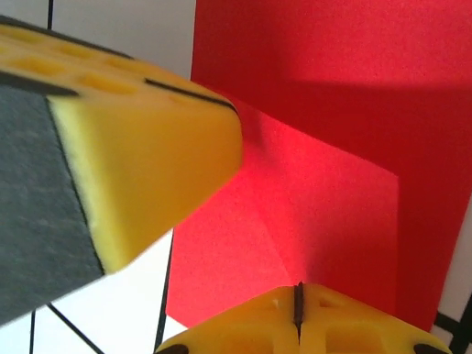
Input: How far away is the red paper @ (376, 51) from the hand's fingertips (centimeters)? Digits only.
Output: 6.9
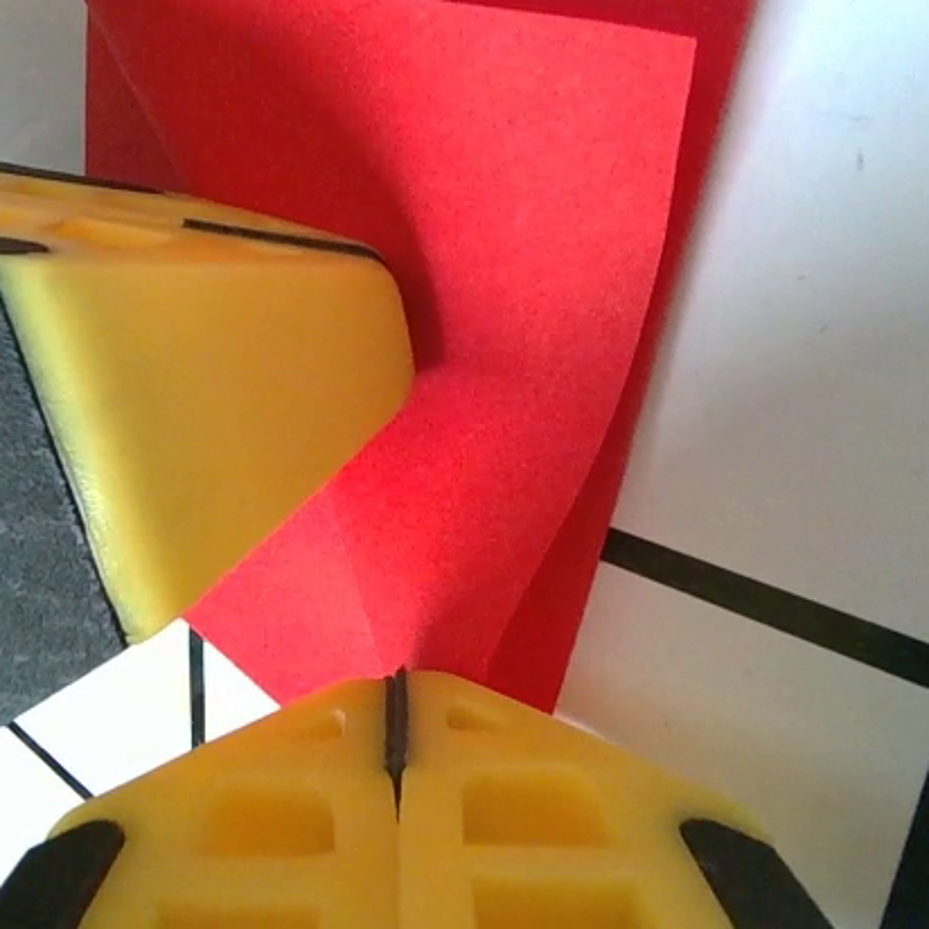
Input: How far away is the red paper @ (427, 55) from the hand's fingertips (centimeters)? Digits only.
Output: 6.8
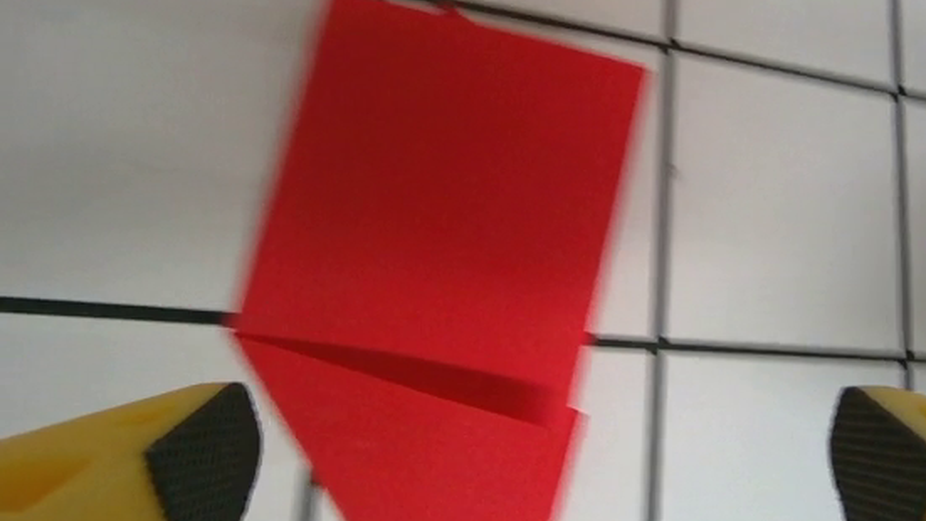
Input: How far away is the red paper @ (409, 325) from the hand's fingertips (centimeters)? Digits only.
Output: 9.2
